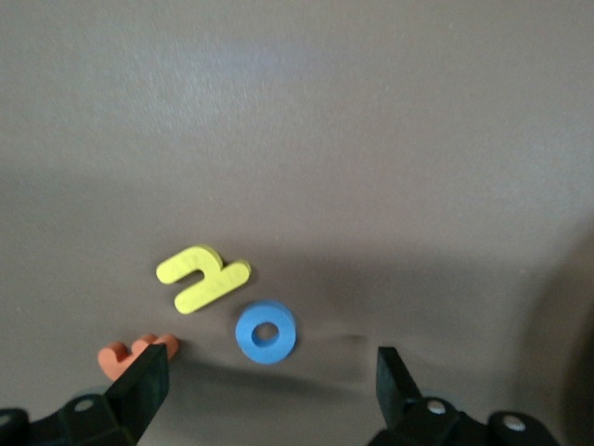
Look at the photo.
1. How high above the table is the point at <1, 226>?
0.0 centimetres
